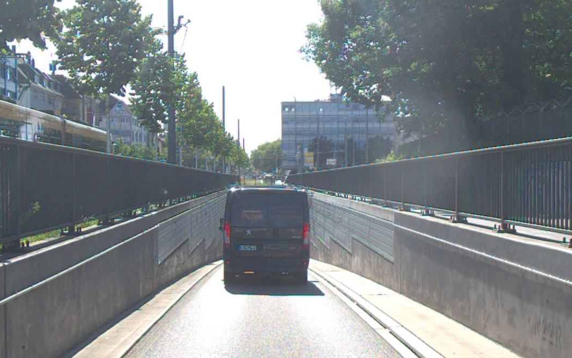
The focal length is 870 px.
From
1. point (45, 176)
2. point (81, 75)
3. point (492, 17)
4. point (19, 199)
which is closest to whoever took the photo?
point (19, 199)

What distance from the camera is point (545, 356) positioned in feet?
28.4

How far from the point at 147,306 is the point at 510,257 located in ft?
21.4

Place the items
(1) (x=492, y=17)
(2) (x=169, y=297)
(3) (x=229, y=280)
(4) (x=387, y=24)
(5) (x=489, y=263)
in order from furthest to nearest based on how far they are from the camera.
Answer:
(4) (x=387, y=24) → (1) (x=492, y=17) → (3) (x=229, y=280) → (2) (x=169, y=297) → (5) (x=489, y=263)

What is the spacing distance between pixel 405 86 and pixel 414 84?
714 millimetres

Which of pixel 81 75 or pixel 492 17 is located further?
pixel 492 17

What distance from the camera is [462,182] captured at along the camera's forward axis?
43.3 ft

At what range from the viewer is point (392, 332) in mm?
11339

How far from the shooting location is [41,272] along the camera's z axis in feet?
26.2

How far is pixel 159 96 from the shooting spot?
103 ft

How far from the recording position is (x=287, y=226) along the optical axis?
64.6 ft

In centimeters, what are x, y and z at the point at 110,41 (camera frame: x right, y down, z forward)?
(-439, -327, 2183)

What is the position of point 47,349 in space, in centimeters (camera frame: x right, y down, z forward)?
(-224, 152, 813)

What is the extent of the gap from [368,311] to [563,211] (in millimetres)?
5962

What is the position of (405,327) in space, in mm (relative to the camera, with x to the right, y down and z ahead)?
(1618, 1916, 11788)

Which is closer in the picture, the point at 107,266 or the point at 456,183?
the point at 107,266

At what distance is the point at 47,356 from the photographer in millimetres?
8167

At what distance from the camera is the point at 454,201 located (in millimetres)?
13705

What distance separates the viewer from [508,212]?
10.8 meters

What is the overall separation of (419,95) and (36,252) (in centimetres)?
4114

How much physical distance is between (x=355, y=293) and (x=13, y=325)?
10939 mm

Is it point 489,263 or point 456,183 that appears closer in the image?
point 489,263

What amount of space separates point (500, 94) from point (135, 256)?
3649 cm
